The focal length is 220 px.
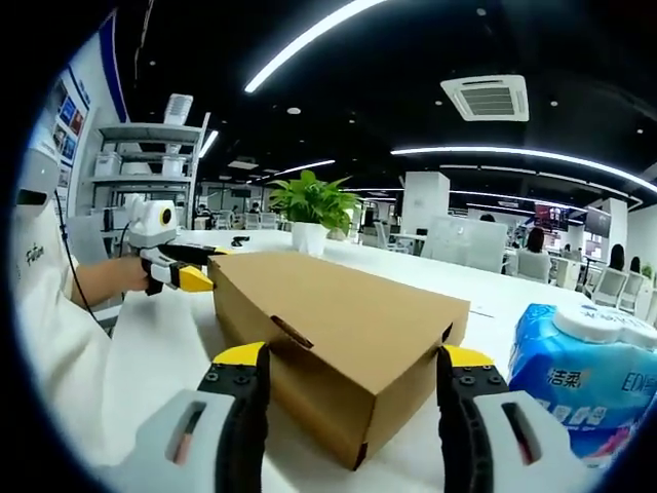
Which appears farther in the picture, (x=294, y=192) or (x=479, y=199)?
(x=479, y=199)

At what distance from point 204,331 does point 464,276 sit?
2.639ft

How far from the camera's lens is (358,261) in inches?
33.34

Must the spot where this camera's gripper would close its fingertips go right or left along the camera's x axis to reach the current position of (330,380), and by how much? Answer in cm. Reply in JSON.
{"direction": "left", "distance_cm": 1.9}

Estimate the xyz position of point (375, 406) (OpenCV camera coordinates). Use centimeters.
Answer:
(1.2, 6.3, 7.1)

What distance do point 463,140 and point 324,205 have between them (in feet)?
11.599

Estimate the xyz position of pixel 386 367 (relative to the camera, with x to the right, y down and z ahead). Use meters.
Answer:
(0.018, 0.052, 0.086)

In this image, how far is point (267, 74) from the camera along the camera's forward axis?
1734 millimetres

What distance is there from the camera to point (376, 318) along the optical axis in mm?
134

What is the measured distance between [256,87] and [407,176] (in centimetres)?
455.2

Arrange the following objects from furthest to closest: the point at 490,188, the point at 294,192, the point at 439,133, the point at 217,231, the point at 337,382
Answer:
1. the point at 490,188
2. the point at 439,133
3. the point at 217,231
4. the point at 294,192
5. the point at 337,382

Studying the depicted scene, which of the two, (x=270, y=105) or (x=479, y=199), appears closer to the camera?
(x=270, y=105)

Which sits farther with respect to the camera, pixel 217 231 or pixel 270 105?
pixel 270 105

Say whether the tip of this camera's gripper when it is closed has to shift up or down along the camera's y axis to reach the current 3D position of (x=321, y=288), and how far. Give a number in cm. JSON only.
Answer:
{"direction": "up", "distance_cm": 2.3}

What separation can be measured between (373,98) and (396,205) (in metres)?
3.513

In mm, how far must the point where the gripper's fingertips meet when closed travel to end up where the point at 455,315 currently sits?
74

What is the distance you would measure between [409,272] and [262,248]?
0.615 meters

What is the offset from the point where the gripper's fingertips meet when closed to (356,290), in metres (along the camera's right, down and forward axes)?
(-0.002, -0.021, 0.060)

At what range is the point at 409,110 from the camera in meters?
2.573

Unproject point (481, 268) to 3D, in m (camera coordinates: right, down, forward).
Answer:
(0.673, 0.089, 0.916)

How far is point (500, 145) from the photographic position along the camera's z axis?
2.718 m

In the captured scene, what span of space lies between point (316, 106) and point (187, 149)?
2281mm

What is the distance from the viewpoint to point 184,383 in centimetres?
13.1

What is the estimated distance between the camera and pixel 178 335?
0.200 m

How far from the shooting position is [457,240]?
1.043 m

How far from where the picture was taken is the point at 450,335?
0.134 metres

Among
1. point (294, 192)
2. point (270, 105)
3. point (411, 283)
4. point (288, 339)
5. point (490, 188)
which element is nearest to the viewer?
point (288, 339)
